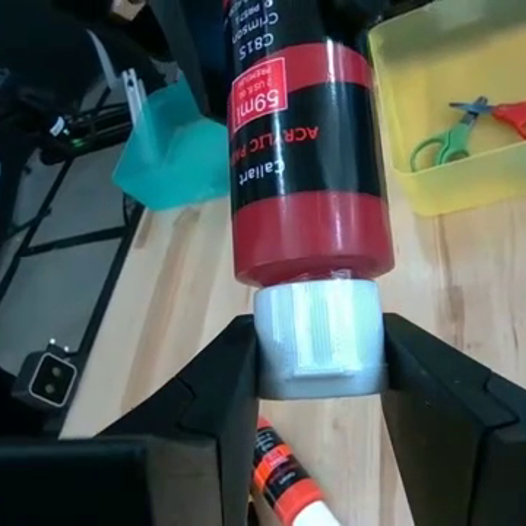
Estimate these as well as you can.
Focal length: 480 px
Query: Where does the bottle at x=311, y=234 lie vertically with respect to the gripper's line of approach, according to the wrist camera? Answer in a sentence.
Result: In the gripper's frame, the bottle at x=311, y=234's up/down displacement from the approach line is 3.0 cm up.
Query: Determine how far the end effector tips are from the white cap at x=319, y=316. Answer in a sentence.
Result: The distance separating the white cap at x=319, y=316 from the fingertips is 2.5 cm.
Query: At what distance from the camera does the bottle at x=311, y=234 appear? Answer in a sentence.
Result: Along the camera's viewing axis, the bottle at x=311, y=234 is 8.6 cm out.
